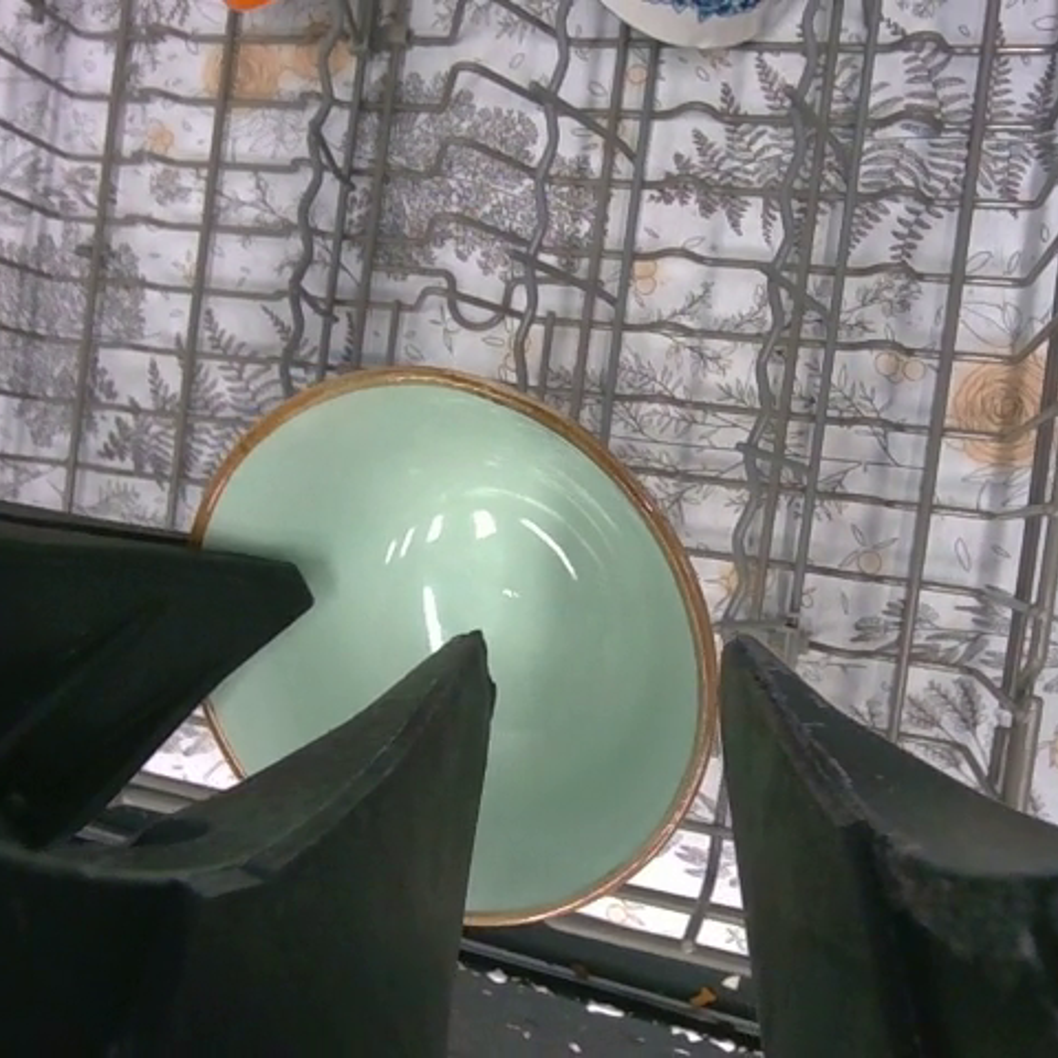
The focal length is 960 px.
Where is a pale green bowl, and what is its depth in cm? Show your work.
Location: (450, 508)
Edges: (219, 475), (695, 789)
Size in the image = sqrt((695 - 219)^2 + (789 - 475)^2) = 570 px
Physical size: about 11.9 cm
Distance = focal length * physical size / size in the image = 960 * 11.9 / 570 = 20.0 cm
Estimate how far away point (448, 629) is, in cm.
21.9
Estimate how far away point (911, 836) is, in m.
0.07
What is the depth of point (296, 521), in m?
0.21
